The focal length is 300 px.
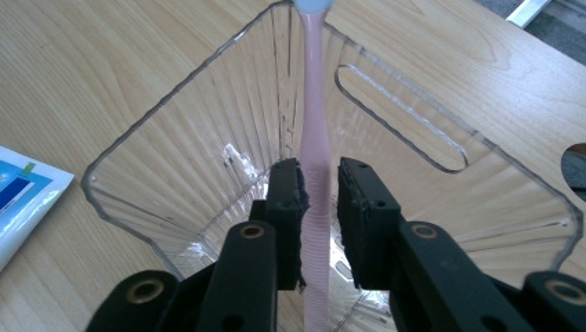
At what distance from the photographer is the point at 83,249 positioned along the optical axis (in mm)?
182

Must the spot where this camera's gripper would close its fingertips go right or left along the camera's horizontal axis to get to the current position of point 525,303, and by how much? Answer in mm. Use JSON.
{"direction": "right", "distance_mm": 35}

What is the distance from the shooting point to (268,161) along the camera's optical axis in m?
0.193

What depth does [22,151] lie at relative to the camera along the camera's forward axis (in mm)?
205

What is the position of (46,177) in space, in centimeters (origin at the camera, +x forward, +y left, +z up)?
(18.8, 15.5, -0.8)

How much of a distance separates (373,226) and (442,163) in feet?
0.516

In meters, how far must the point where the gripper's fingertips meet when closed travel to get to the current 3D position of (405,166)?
0.110

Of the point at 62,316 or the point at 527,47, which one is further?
the point at 527,47

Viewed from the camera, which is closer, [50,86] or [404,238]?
[404,238]

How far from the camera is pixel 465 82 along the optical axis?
0.765 ft

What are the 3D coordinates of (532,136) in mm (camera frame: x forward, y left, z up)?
(217, -175, 21)

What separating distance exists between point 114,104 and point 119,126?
0.020 meters

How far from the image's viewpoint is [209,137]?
0.417 ft

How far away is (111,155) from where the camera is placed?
9.0 centimetres

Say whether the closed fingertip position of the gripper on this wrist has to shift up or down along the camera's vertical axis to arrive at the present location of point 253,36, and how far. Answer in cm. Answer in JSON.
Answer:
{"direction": "up", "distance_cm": 5.1}

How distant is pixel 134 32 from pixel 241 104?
0.600 ft

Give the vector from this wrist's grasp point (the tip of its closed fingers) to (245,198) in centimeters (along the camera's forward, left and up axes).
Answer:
(8.1, 3.9, -1.5)

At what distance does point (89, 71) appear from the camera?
0.231 meters

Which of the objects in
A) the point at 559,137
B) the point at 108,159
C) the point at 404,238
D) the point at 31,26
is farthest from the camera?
the point at 31,26

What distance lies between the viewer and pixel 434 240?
0.216 ft

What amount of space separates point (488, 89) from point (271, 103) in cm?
18.6

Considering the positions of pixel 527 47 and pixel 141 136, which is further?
pixel 527 47

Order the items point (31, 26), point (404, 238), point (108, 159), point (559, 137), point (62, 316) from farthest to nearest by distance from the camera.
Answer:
point (31, 26) > point (559, 137) > point (62, 316) > point (108, 159) > point (404, 238)

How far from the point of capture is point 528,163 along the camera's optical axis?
0.684 ft

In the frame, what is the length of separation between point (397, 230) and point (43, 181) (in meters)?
0.213

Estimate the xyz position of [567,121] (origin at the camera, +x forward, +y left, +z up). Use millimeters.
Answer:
(222, -204, 33)

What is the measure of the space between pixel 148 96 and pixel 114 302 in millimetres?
201
